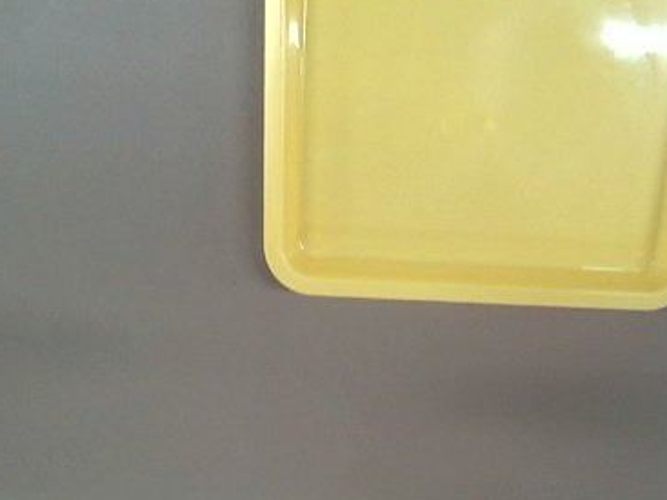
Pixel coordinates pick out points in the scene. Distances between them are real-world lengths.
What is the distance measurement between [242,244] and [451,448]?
24.5 cm

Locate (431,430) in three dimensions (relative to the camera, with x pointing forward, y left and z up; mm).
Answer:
(585, -84, -153)

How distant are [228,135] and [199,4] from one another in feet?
0.304

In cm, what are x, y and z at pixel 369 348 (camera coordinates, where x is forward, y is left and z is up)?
(57.3, -3.0, -8.1)

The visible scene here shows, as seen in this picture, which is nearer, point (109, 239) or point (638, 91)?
point (638, 91)

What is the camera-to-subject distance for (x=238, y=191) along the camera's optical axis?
1.818 ft

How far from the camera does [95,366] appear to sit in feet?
1.939

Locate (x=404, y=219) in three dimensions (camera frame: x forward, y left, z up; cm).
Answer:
(55.2, -5.6, 2.4)

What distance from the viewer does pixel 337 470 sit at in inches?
23.52

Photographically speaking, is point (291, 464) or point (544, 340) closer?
point (544, 340)

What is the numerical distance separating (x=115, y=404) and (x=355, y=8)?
370mm

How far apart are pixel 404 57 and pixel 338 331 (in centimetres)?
21.8

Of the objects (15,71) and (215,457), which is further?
(215,457)

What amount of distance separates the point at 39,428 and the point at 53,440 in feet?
0.052

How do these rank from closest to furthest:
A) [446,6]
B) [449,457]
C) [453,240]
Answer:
[446,6] < [453,240] < [449,457]

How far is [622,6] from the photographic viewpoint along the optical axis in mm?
510

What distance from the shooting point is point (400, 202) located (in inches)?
21.66

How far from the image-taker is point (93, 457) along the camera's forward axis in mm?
609

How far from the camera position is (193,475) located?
1.990 feet

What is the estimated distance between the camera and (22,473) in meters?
0.616

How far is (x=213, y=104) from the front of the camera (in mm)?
543

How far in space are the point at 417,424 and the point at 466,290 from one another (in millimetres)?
131

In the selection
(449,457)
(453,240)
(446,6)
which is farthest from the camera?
(449,457)
